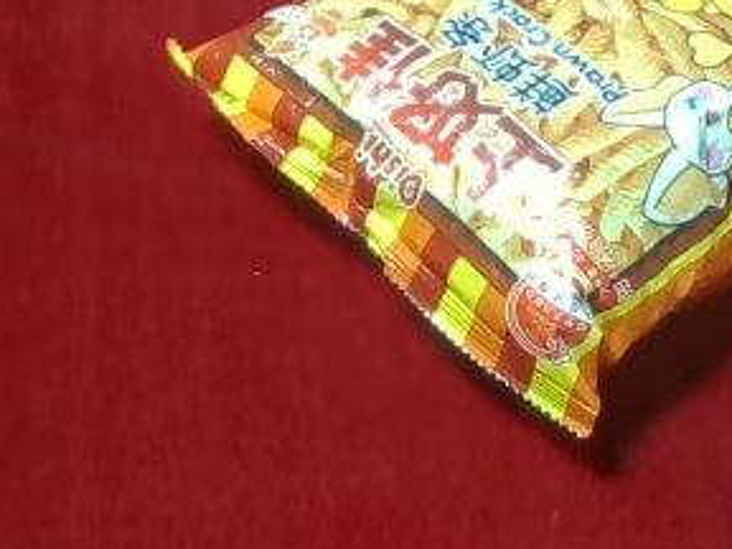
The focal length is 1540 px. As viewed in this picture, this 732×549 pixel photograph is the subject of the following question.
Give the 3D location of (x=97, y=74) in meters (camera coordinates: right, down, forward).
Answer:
(-0.083, -0.062, 0.491)

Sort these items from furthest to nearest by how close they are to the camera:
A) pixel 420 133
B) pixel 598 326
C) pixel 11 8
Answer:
1. pixel 11 8
2. pixel 420 133
3. pixel 598 326

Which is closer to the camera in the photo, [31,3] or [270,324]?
[270,324]

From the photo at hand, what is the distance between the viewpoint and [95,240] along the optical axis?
0.453 meters

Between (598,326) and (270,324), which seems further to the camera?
(270,324)

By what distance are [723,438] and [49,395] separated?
0.598 feet

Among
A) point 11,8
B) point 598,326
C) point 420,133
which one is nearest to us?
point 598,326

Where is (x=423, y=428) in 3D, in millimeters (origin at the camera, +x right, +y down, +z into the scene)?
(15, 41, 412)

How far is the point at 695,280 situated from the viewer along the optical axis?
399 millimetres

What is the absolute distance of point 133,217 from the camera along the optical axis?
0.458 m

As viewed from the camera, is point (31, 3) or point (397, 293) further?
point (31, 3)

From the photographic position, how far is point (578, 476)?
402mm

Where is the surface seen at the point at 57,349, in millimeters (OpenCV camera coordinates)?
(-86, 21, 430)

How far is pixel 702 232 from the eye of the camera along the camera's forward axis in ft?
1.311

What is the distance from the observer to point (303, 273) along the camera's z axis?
17.49 inches

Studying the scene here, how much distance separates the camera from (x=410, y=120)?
0.420 metres

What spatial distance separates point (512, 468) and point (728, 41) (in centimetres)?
12.8

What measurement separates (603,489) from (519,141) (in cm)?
9.4

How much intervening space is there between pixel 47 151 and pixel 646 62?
0.181 metres

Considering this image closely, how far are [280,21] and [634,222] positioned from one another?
12.6 centimetres

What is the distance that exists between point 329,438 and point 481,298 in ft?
0.186

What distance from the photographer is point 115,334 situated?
43.3cm

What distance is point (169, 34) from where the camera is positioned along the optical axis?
0.501 metres
